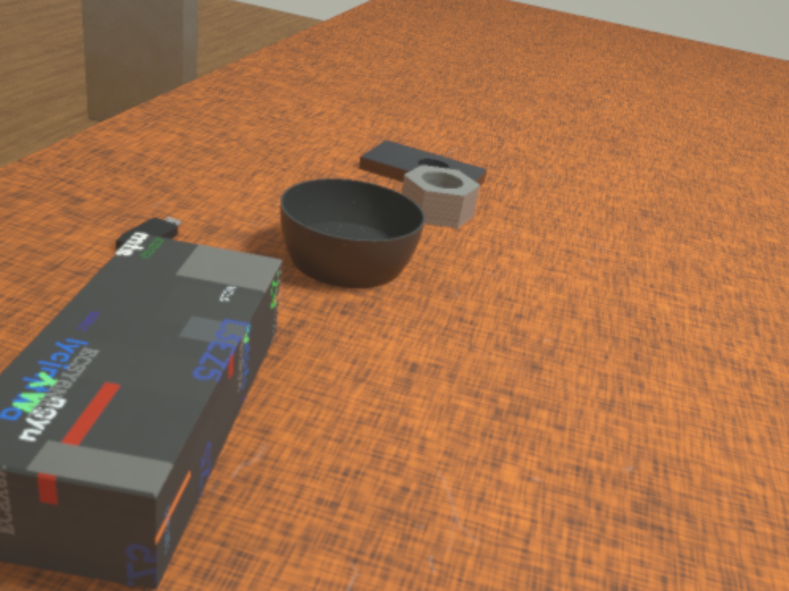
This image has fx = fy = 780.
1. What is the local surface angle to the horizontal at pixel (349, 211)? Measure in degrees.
74 degrees
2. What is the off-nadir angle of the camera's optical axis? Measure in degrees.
60 degrees
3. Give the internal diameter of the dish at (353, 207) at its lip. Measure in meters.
0.068 metres
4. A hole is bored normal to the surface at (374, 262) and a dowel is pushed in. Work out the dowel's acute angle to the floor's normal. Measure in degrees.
78 degrees
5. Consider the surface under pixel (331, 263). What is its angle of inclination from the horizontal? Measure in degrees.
75 degrees
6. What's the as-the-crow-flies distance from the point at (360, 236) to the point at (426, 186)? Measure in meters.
0.060 metres
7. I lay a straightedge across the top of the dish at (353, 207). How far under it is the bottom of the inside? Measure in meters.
0.022 metres
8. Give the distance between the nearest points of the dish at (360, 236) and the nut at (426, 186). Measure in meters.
0.033 metres
